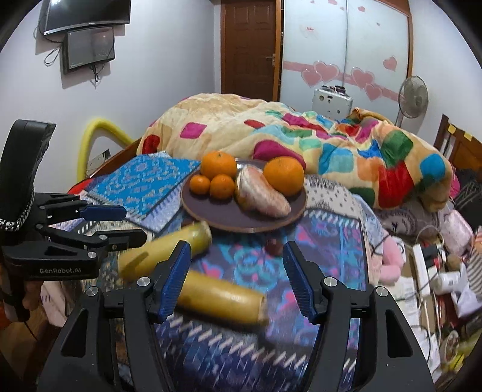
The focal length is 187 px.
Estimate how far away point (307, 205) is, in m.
0.280
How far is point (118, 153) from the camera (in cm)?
64.6
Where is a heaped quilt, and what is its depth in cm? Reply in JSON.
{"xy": [301, 133], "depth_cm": 64.7}
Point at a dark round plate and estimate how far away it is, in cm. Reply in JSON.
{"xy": [297, 208], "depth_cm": 25.2}
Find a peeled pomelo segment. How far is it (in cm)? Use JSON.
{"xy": [260, 196], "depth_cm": 23.5}
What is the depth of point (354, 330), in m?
0.126
